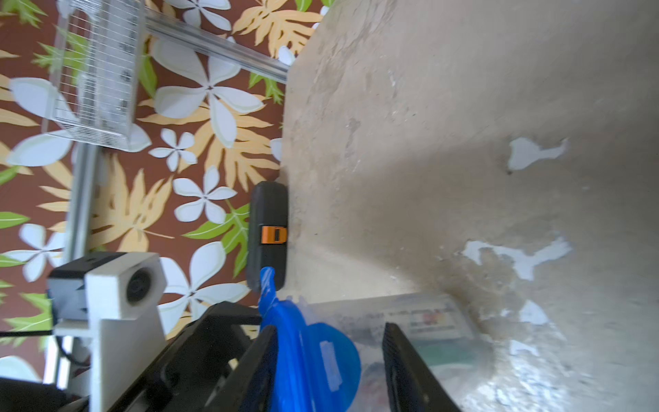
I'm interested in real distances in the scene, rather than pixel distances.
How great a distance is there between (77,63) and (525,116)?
770 mm

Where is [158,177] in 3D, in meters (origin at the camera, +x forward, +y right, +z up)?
(0.564, -0.414, 0.063)

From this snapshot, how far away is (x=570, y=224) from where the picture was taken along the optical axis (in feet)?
0.445

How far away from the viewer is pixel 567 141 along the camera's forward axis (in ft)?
0.459

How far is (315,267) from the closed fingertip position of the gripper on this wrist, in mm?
324

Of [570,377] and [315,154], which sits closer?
[570,377]

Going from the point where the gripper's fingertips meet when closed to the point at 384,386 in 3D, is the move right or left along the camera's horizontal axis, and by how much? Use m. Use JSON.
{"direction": "right", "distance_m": 0.027}

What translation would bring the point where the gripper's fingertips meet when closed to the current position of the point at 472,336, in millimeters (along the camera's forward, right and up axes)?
(67, 101, -35)

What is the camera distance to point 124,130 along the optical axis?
16.28 inches

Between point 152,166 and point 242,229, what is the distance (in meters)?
0.255

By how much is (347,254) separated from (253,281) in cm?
30.2

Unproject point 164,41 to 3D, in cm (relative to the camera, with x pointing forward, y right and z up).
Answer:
(57.0, -40.5, 37.7)

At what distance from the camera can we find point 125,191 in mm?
532

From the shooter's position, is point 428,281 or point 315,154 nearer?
point 428,281

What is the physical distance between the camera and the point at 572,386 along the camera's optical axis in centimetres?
13.0

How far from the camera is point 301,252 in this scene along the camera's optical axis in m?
0.472

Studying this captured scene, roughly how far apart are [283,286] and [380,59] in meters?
0.470

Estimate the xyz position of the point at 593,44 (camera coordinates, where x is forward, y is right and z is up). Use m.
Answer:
(0.133, 0.154, 0.086)

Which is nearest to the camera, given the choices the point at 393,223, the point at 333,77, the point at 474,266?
the point at 474,266

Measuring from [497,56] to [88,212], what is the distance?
709 mm

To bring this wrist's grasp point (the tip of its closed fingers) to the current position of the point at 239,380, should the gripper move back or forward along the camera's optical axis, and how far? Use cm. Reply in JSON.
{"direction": "back", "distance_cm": 3.0}

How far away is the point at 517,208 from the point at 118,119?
572 mm

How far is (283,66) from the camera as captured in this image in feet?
2.225

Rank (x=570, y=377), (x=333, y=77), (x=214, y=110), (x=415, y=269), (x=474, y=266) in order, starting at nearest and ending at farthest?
(x=570, y=377)
(x=474, y=266)
(x=415, y=269)
(x=333, y=77)
(x=214, y=110)

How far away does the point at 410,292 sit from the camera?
0.232m

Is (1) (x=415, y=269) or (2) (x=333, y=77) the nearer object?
(1) (x=415, y=269)

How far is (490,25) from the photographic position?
0.604 feet
